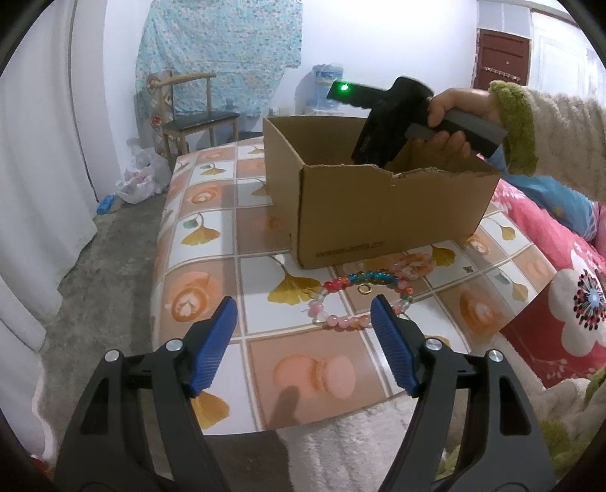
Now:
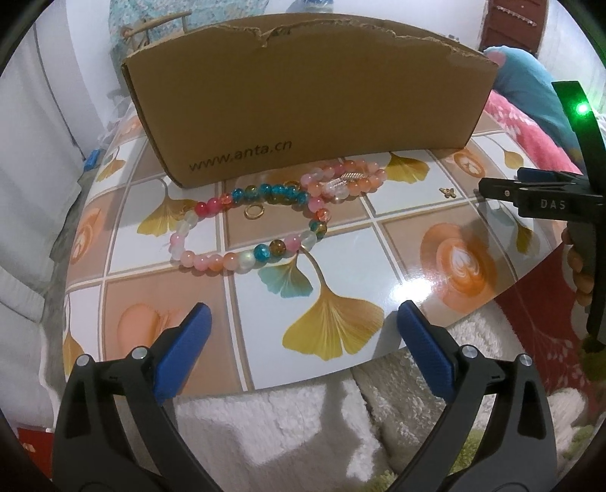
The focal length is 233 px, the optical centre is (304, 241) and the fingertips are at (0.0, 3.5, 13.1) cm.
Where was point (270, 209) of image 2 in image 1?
[374, 287]
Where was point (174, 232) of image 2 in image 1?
[310, 302]
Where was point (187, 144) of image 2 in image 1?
[322, 239]
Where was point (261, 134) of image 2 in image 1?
[369, 236]
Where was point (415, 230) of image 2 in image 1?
[455, 295]
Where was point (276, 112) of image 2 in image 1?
[382, 224]
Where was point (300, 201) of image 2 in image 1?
[392, 282]
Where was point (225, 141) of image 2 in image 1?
[347, 240]
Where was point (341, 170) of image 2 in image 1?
[409, 260]
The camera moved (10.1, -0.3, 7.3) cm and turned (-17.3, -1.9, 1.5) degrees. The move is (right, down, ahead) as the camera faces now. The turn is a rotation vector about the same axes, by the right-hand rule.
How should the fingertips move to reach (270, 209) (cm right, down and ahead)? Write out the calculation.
Match in image 1: (374, 287)
Lens distortion: small
With the camera's turn undone = (374, 287) rotated by (17.3, 1.9, -1.5) degrees = (382, 214)
Disparity in x = 382 - 270 = 112 px
Pixels from centre = 382 - 304 = 78 px
Depth = (focal length · move right - pixels from centre · move ahead) / disparity = (233 · 10.1 - 78 · 7.3) / 112 = (2353.3 - 569.4) / 112 = 1783.9 / 112 = 15.9 cm
Right of the camera = (x - centre x) · depth / focal length = (270 - 304) · 15.9 / 233 = -2.3 cm
Down from the camera = (y - centre y) · depth / focal length = (209 - 241) · 15.9 / 233 = -2.2 cm
Offset = (right, down, depth) - fingertips = (-2.3, -2.2, 15.9) - (0.0, 3.5, 13.1) = (-2.3, -5.7, 2.8) cm
Between the fingers? no
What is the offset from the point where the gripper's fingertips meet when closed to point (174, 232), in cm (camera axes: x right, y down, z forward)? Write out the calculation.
Match in image 1: (310, 302)
Lens distortion: too large to triangulate
Depth by eye ≈ 14.3 cm
Right of the camera ≈ -9.0 cm
Down from the camera ≈ -0.7 cm
Offset = (right, down, depth) - fingertips = (-9.0, -0.7, 14.3) - (0.0, 3.5, 13.1) = (-9.0, -4.2, 1.2) cm
Between the fingers? no
